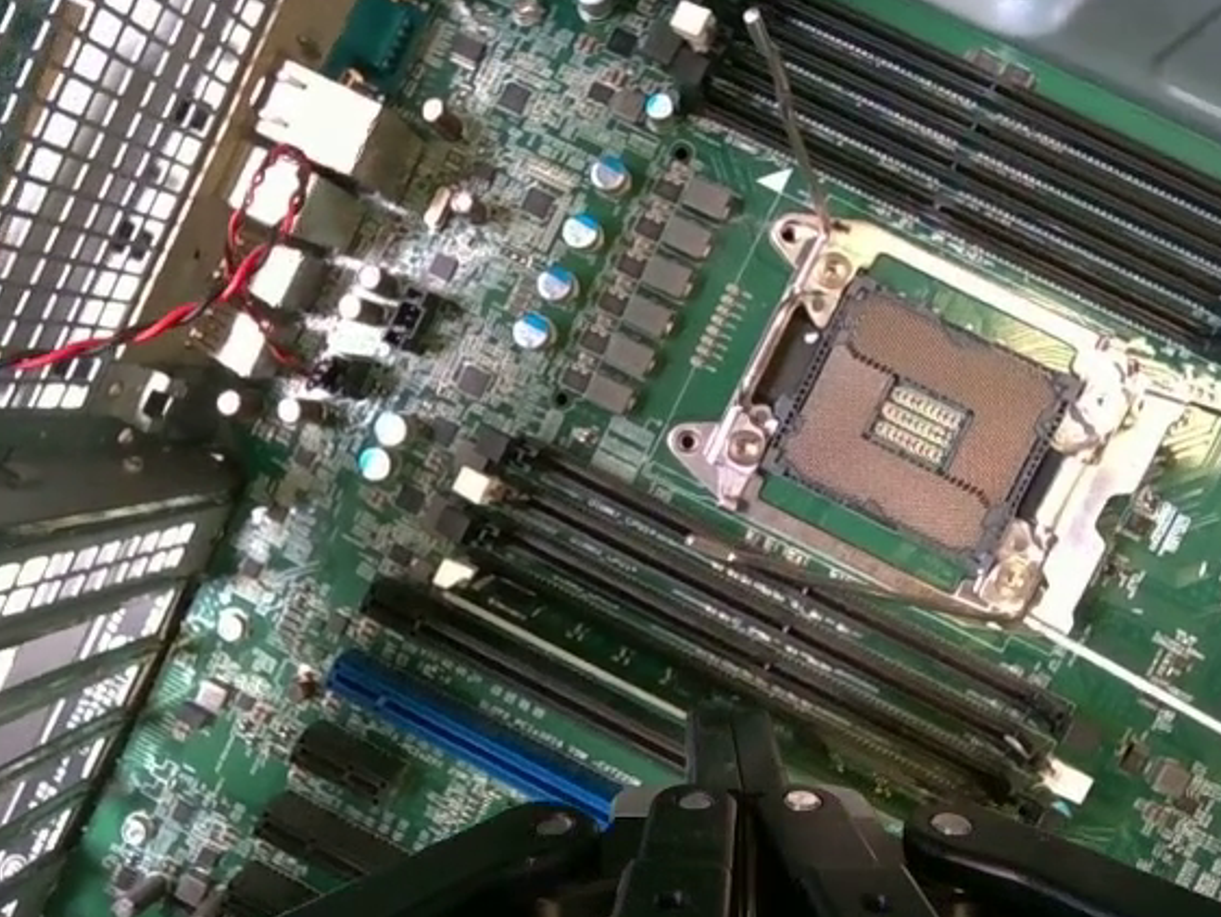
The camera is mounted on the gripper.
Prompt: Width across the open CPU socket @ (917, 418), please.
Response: around 8.6 cm

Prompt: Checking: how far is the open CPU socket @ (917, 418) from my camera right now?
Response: around 20.5 cm

